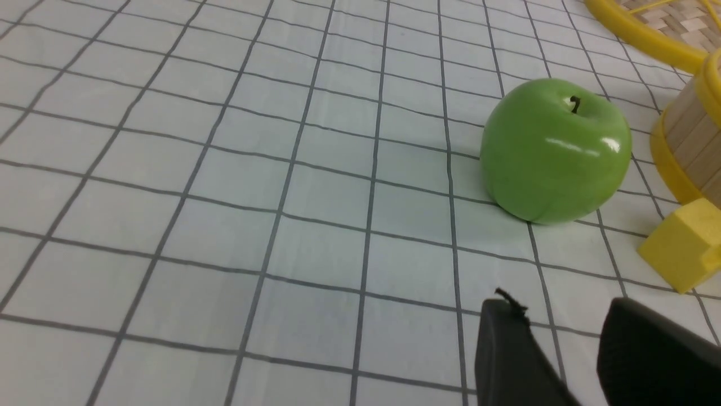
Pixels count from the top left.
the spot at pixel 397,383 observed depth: 9 inches
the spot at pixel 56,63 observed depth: 12 inches
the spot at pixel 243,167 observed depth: 11 inches
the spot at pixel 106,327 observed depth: 8 inches
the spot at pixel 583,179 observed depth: 10 inches
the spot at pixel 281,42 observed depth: 15 inches
